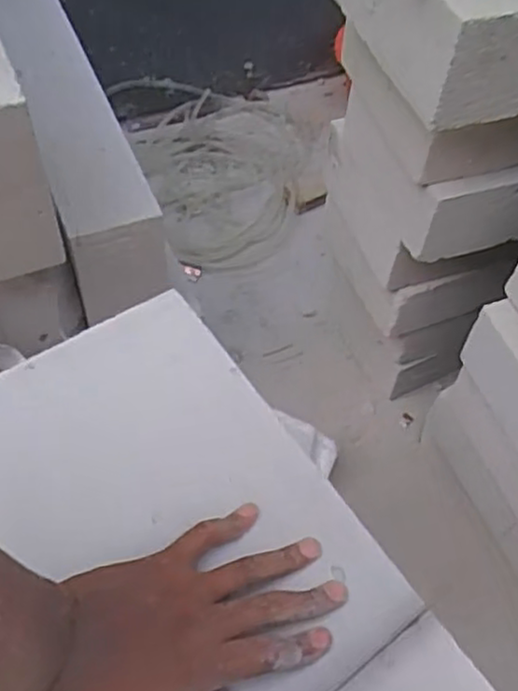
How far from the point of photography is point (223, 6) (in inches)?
47.88

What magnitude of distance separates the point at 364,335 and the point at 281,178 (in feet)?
1.11

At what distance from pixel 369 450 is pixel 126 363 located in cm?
56.7

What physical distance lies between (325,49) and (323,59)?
2.5cm

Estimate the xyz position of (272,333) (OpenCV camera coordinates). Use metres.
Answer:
(0.023, -0.021, 1.134)

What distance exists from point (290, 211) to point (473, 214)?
61.0 cm

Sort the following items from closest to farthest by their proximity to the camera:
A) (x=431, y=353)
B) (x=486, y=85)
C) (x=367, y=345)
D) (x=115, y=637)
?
(x=115, y=637) < (x=486, y=85) < (x=431, y=353) < (x=367, y=345)

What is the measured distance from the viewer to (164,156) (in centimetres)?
128.6

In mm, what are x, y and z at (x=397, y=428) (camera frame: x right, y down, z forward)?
(204, 121, 1039)

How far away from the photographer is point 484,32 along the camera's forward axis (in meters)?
0.45

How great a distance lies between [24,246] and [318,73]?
88.8 cm

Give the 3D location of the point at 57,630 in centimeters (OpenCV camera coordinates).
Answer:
(-10.3, 14.7, 38.6)

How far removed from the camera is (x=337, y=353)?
43.77 inches

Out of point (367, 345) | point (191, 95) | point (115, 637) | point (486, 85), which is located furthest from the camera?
point (191, 95)

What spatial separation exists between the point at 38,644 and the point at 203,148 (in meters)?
1.05

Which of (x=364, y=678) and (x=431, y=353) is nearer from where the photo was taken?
(x=364, y=678)

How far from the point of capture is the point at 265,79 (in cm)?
135.1

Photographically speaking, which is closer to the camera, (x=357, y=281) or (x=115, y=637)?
(x=115, y=637)

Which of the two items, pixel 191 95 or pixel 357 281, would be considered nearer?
pixel 357 281

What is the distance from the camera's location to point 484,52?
46.6cm

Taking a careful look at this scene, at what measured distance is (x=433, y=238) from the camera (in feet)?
2.21

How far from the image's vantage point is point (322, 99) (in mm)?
1373

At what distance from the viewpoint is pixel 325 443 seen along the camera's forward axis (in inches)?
37.69
